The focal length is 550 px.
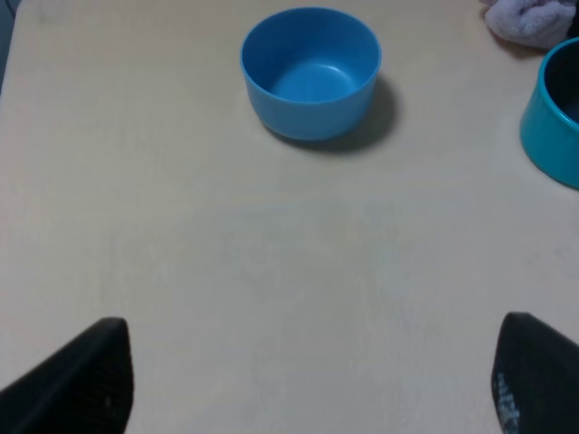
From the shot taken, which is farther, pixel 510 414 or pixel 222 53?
pixel 222 53

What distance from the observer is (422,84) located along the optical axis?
19.92 inches

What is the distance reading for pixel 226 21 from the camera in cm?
58.1

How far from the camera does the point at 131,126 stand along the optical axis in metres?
0.49

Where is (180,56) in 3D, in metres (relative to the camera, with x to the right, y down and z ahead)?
(-0.107, -0.156, 0.550)

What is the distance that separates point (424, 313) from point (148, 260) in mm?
196

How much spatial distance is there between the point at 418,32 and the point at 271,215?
10.50 inches

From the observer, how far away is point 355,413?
12.69 inches

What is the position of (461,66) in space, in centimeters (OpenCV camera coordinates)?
(16.2, -13.7, 51.8)

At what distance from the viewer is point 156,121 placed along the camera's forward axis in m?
0.49

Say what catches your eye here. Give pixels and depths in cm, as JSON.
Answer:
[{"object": "bowl", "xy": [311, 71], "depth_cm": 49.4}]

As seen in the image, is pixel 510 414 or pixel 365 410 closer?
pixel 510 414

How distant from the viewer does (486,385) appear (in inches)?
12.96

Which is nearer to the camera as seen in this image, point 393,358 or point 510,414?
point 510,414

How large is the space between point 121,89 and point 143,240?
0.601 ft

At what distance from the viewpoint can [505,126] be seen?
46.7 cm

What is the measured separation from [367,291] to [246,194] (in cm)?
12.6

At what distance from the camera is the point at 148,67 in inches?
21.31
